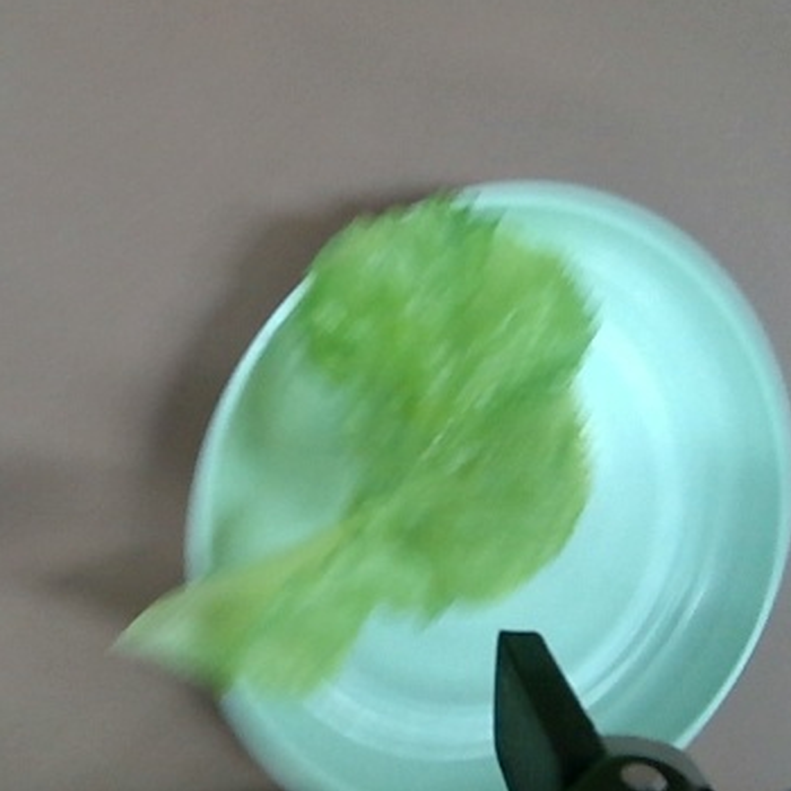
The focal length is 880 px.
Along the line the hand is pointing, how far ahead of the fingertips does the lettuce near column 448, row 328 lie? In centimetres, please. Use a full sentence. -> Along the gripper's pointing direction, the lettuce near column 448, row 328 lies ahead of the fingertips by 8.8cm.
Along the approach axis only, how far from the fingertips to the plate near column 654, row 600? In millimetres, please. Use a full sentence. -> The forward offset of the plate near column 654, row 600 from the gripper's fingertips along the approach axis is 133mm.
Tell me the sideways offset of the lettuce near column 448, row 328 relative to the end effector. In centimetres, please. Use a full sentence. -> The sideways correction needed to align the end effector with the lettuce near column 448, row 328 is 5.4cm to the right.
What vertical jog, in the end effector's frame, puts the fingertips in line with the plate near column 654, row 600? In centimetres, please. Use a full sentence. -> The gripper's vertical error to the plate near column 654, row 600, expressed in its own frame, is 3.6cm down.
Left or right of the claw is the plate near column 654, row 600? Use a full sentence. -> Relative to my fingers, the plate near column 654, row 600 is on my right.
